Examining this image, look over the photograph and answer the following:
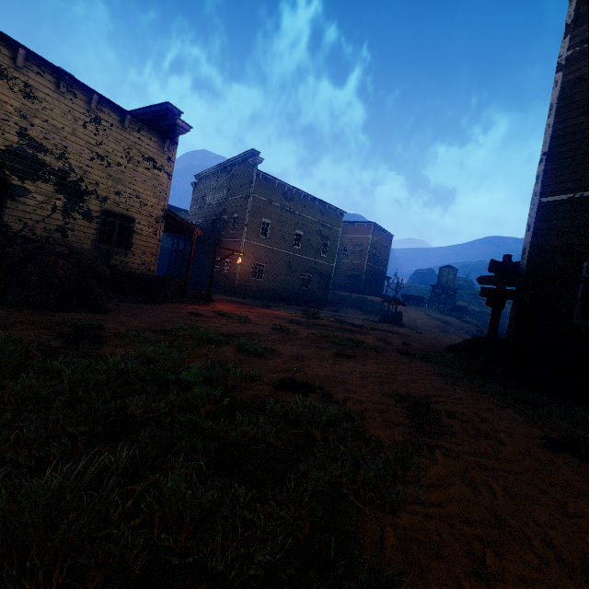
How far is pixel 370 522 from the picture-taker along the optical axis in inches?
78.7

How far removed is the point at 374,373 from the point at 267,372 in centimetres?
252

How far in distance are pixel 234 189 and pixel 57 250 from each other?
21925mm

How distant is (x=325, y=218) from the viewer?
31422 mm

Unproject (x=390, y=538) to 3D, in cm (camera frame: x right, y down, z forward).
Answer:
(61, 155, 187)

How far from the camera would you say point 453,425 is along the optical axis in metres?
3.99

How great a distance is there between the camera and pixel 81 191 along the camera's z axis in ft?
34.8

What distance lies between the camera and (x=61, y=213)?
10.2 meters

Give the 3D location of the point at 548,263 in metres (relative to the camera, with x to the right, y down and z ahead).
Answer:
(6.63, -0.80, 7.67)

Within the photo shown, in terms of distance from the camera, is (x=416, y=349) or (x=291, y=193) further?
(x=291, y=193)

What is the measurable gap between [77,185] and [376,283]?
141ft

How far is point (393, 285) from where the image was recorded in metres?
68.4

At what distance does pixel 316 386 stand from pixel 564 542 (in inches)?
127

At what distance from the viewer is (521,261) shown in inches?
322

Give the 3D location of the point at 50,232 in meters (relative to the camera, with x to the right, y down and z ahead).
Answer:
(-8.32, -2.11, 10.02)

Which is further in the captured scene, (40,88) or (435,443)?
(40,88)

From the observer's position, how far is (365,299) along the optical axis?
37.5 meters

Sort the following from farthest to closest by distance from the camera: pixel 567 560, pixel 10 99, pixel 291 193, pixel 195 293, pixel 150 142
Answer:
pixel 291 193 > pixel 195 293 > pixel 150 142 > pixel 10 99 > pixel 567 560

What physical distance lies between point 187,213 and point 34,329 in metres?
48.1

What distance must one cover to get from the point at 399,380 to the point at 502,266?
14.4ft

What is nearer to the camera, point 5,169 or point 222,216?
point 5,169

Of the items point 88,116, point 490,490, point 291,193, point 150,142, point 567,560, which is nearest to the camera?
point 567,560

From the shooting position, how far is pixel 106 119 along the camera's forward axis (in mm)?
10922
